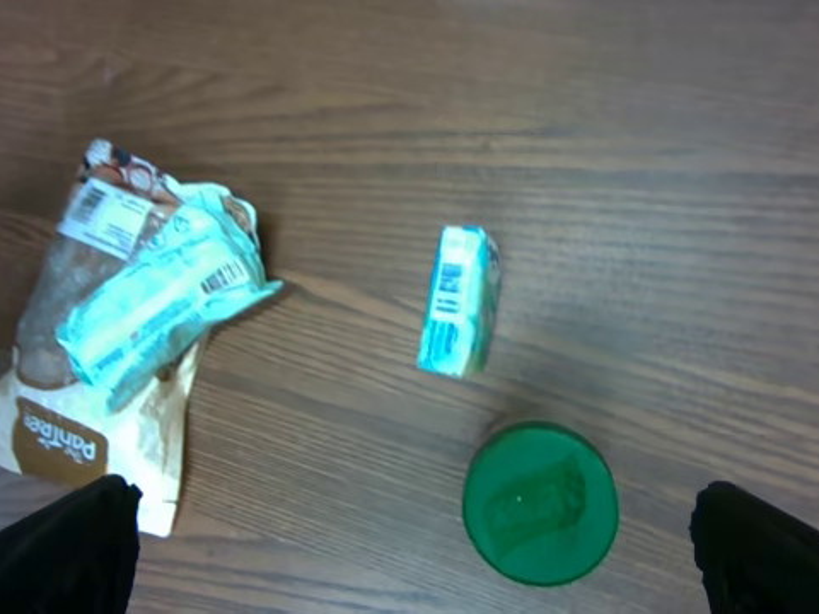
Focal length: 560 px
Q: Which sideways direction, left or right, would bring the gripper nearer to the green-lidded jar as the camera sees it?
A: Right
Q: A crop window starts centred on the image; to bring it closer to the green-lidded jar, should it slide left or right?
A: Right
